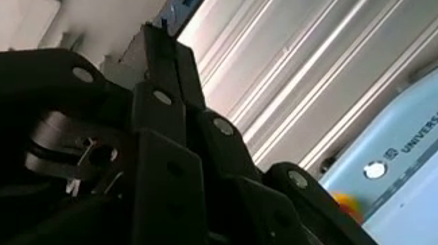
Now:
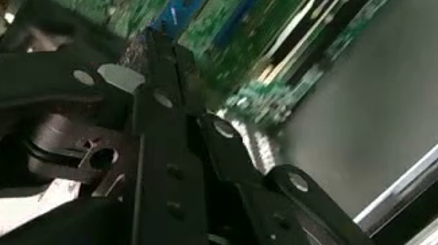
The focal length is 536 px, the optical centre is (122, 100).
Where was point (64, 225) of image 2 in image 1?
on the gripper
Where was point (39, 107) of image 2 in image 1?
on the gripper
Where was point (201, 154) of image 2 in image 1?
on the gripper
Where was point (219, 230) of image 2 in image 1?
on the gripper
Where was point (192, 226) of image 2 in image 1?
on the gripper
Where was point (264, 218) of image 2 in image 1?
on the gripper
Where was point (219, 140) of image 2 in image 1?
on the gripper
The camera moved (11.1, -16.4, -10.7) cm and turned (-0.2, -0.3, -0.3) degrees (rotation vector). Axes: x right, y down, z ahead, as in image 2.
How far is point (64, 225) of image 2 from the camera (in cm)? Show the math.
Match in image 1: it moves with the camera, so can't triangulate
Estimated depth ≈ 8.2 cm
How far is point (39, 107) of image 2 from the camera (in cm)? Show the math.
Match in image 1: it moves with the camera, so can't triangulate
Estimated depth ≈ 10.5 cm
